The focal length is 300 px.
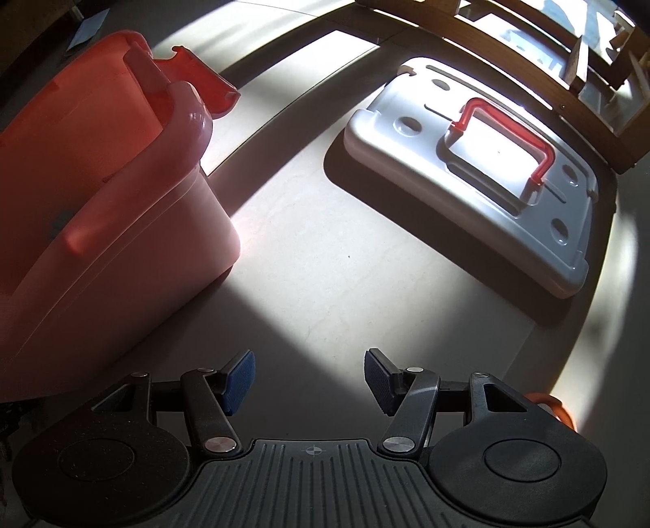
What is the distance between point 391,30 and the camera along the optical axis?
32.3 cm

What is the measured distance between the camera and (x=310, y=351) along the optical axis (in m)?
0.23

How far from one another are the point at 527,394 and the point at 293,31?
0.53 metres

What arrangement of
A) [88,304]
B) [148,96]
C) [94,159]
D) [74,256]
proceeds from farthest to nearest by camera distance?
[94,159] > [88,304] > [148,96] > [74,256]

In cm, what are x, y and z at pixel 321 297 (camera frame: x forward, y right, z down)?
(24.1, 1.0, 1.0)

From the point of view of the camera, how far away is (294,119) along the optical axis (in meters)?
0.29

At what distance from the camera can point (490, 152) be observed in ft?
0.81

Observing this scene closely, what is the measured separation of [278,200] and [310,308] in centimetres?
10.2

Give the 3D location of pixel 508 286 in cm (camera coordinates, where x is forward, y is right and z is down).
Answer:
(23.0, 17.9, 0.2)

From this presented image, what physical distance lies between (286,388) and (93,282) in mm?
158

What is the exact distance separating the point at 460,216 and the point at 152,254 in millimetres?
238

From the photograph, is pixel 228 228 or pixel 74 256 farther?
pixel 228 228

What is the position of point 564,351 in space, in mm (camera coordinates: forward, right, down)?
(210, 246, 65)

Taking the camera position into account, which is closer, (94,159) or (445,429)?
(445,429)

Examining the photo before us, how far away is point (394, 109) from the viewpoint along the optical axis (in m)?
0.26

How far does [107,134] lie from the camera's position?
205mm

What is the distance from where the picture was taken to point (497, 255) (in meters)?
0.24

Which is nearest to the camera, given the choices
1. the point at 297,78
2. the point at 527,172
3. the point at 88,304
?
the point at 88,304

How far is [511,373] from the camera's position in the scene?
0.21m

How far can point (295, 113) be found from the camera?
0.944 feet

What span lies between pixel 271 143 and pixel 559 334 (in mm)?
342

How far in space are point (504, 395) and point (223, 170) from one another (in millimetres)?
288
